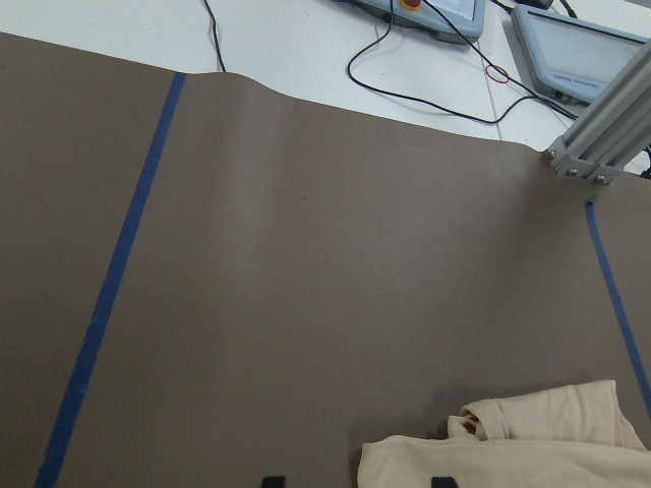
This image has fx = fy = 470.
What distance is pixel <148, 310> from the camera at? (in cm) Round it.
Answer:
30 centimetres
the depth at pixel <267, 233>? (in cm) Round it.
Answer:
35 centimetres
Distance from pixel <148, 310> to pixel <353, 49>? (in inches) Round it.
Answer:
21 inches
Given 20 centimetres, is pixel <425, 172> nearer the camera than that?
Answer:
No
